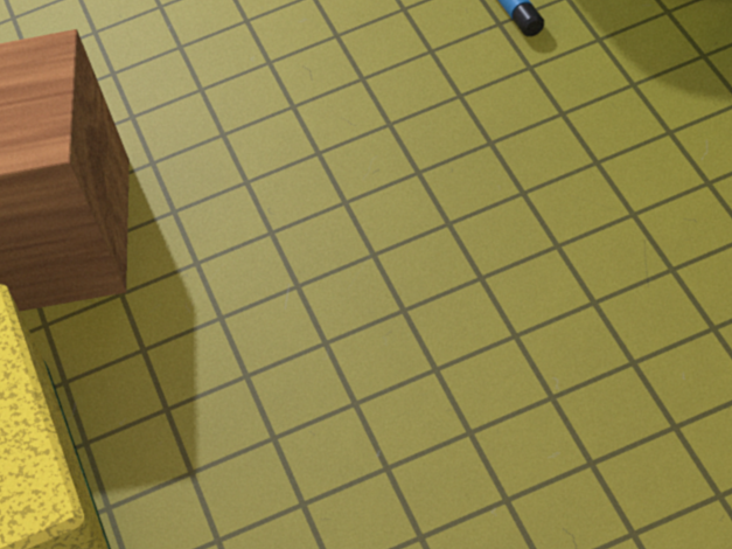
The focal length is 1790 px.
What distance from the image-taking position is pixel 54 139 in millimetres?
509

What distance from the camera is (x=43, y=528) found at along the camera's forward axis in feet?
1.45

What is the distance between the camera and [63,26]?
0.63 metres

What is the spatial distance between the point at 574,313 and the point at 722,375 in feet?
0.15

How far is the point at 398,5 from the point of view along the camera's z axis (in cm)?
60.9

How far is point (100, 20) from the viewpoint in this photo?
633mm

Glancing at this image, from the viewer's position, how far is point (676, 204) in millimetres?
527

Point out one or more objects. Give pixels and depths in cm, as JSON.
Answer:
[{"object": "block", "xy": [6, 174], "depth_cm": 50.4}]

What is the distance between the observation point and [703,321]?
498 millimetres

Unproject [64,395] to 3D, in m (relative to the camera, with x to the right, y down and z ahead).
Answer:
(-0.088, 0.035, 0.522)

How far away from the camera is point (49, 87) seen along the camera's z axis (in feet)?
1.72

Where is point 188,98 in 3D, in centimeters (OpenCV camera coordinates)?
(-5.9, -5.9, 59.7)
